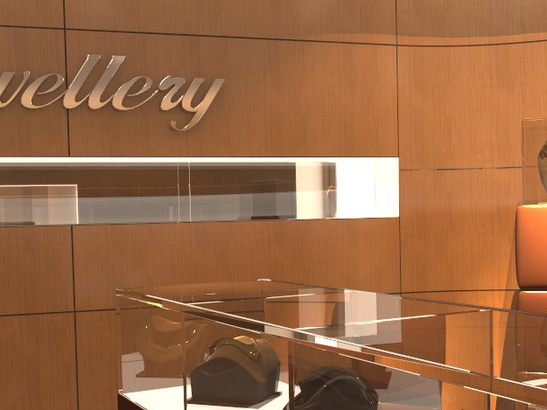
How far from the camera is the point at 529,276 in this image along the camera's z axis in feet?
14.6

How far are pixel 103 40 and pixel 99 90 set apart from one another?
1.03 feet

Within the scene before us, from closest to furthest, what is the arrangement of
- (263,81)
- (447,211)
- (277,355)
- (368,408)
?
(368,408), (277,355), (263,81), (447,211)

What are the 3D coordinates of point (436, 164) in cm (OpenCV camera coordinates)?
(111, -27, 530)

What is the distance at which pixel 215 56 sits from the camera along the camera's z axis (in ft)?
16.0

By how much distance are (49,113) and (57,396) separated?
1.67 m

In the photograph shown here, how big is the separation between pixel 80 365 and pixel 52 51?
73.3 inches

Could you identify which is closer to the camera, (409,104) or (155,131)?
(155,131)

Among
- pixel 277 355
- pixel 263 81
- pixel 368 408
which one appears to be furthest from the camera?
pixel 263 81

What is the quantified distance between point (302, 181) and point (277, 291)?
2.60 metres

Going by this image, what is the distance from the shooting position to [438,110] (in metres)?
5.31

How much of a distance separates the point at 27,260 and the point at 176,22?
1.69m

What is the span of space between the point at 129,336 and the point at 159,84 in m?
2.48

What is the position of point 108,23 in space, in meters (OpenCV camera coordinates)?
(-0.98, -1.08, 4.70)

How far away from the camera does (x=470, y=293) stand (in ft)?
17.4

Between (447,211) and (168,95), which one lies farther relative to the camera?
(447,211)

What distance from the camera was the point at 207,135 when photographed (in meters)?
4.86

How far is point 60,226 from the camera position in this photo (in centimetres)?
458

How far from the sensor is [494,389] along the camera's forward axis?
3.58 feet

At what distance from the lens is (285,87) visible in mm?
5018

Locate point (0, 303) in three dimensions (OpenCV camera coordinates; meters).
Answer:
(-1.58, 0.57, 4.47)

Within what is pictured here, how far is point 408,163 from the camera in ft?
17.3

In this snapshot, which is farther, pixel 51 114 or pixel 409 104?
pixel 409 104
